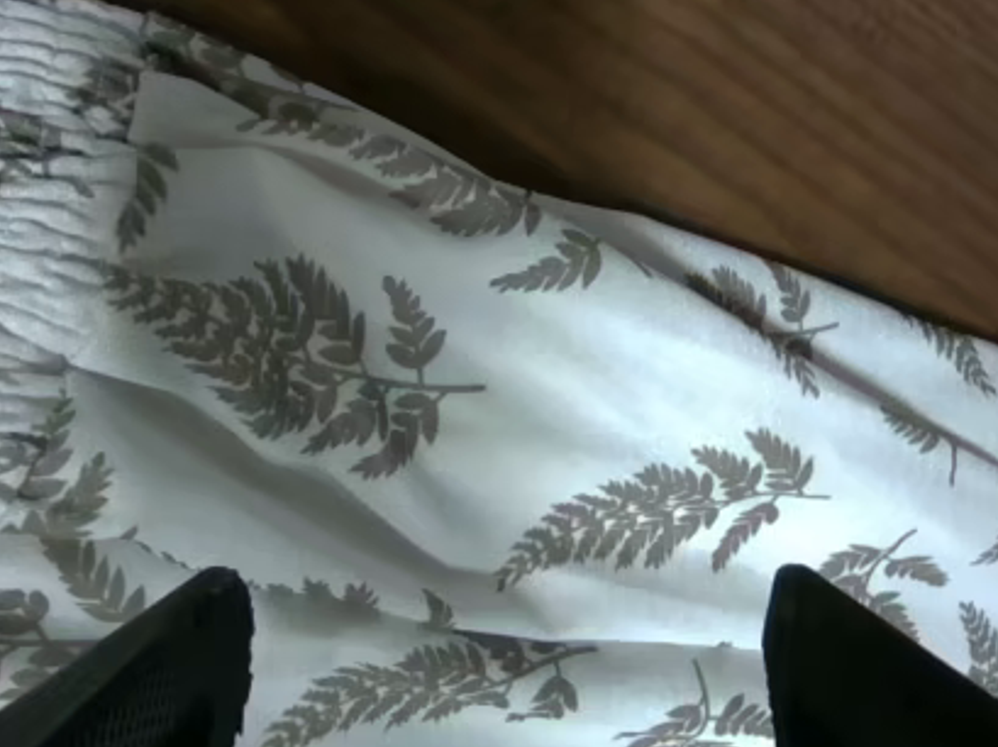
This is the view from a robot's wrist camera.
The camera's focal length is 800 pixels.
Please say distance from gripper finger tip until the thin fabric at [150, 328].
4.7 inches
